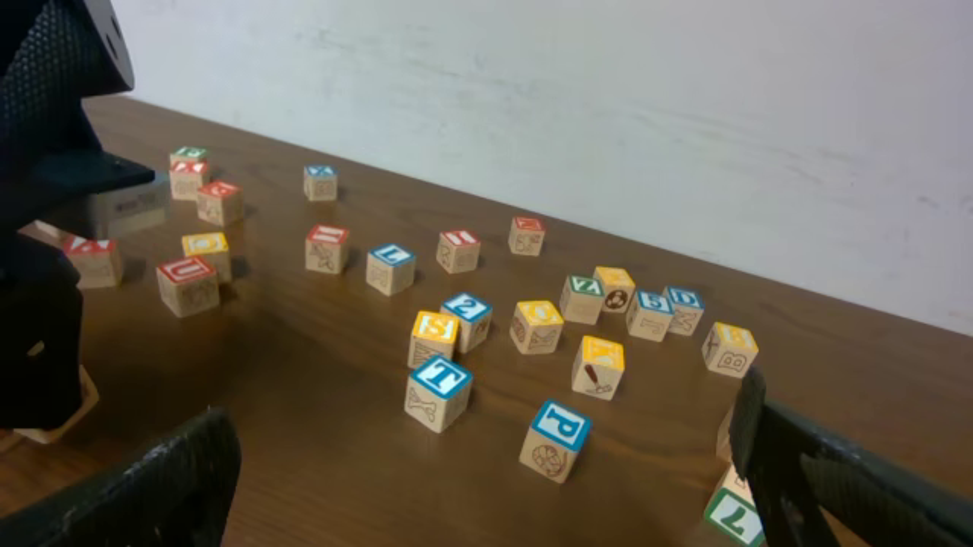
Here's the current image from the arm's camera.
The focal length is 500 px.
Looking through the camera, the pale block at (535, 324) is about thirty-seven centimetres away.
Side to side, the width of the pale block at (535, 324) is about four centimetres.
